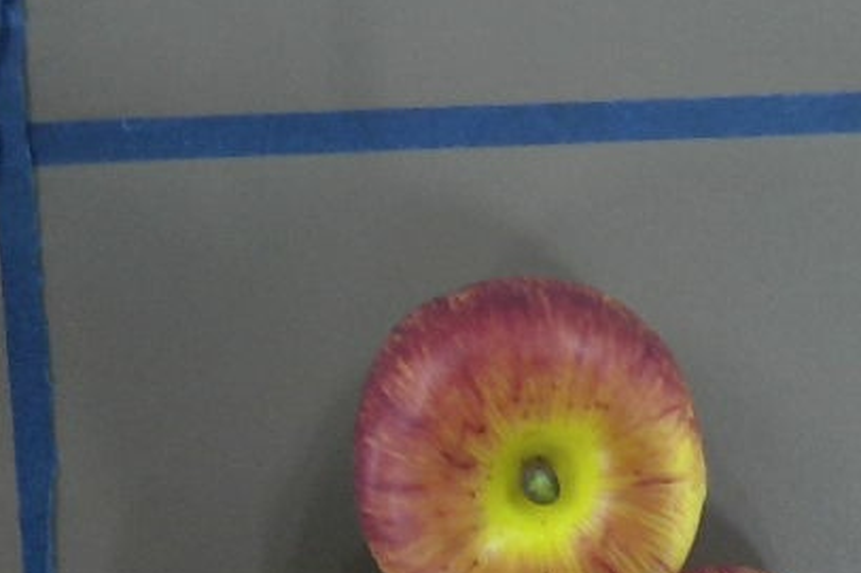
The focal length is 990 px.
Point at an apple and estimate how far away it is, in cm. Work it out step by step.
Position in the image: (531, 450)
Opposite edges: (355, 466), (703, 466)
Apparent size = 703 - 355 = 348 px
True size ≈ 6.1 cm
Distance from the camera = focal length · true size / apparent size = 990 · 6.1 / 348 = 17.4 cm
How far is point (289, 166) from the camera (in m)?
0.22
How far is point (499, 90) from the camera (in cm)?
22.5
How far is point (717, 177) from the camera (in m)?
0.23
